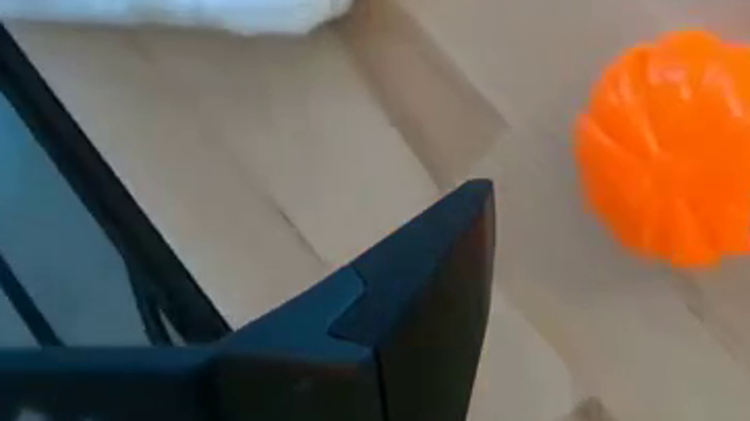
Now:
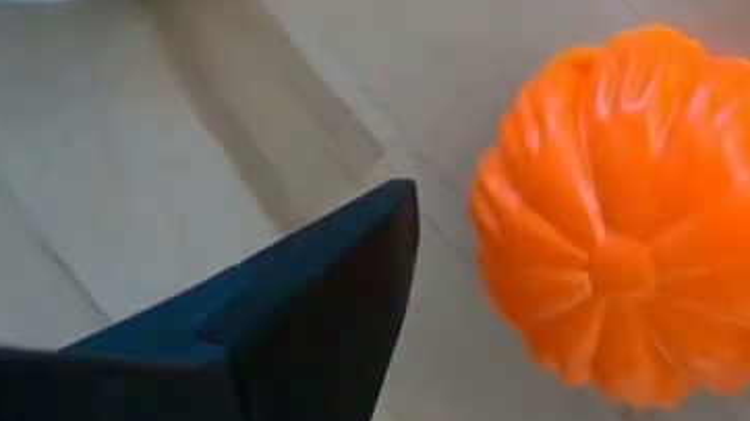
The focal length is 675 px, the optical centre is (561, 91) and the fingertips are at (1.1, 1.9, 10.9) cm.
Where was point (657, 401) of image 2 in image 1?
[696, 259]
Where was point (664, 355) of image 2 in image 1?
[701, 231]
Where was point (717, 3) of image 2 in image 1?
[730, 10]
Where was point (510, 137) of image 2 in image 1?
[598, 103]
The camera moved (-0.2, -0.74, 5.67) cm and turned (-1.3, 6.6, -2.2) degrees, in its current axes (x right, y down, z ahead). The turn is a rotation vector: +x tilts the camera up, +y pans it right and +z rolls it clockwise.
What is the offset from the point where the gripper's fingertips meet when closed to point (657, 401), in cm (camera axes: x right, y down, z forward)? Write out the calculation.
Match in image 1: (696, 259)
Lens distortion: small
With the camera's turn undone = (696, 259) rotated by (1.3, -6.6, 2.2) degrees = (610, 244)
Disparity in y = 244 - 401 = -157 px
Pixels from centre = 244 - 91 = 153 px
Depth = (focal length × move down - pixels from centre × move ahead) / disparity = (675 × (-0.74) - 153 × 5.67) / (-157) = (-499.5 - 867.51) / (-157) = -1367.01 / (-157) = 8.7 cm
Right of the camera = (x - centre x) × depth / focal length = (657 - 561) × 8.7 / 675 = 1.2 cm
Down from the camera = (y - centre y) × depth / focal length = (401 - 91) × 8.7 / 675 = 4.0 cm
Offset = (right, down, depth) - fingertips = (1.2, 4.0, 8.7) - (1.1, 1.9, 10.9) = (0.1, 2.1, -2.2) cm
Between the fingers? maybe
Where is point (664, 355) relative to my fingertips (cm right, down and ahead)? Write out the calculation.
Match in image 1: (701, 231)
Lens distortion: small
With the camera's turn undone = (701, 231) rotated by (1.3, -6.6, 2.2) degrees = (616, 217)
Disparity in y = 217 - 355 = -138 px
Pixels from centre = 217 - 91 = 126 px
Depth = (focal length × move down - pixels from centre × move ahead) / disparity = (675 × (-0.74) - 126 × 5.67) / (-138) = (-499.5 - 714.42) / (-138) = -1213.92 / (-138) = 8.8 cm
Right of the camera = (x - centre x) × depth / focal length = (664 - 561) × 8.8 / 675 = 1.3 cm
Down from the camera = (y - centre y) × depth / focal length = (355 - 91) × 8.8 / 675 = 3.4 cm
Offset = (right, down, depth) - fingertips = (1.3, 3.4, 8.8) - (1.1, 1.9, 10.9) = (0.2, 1.5, -2.1) cm
Between the fingers? maybe
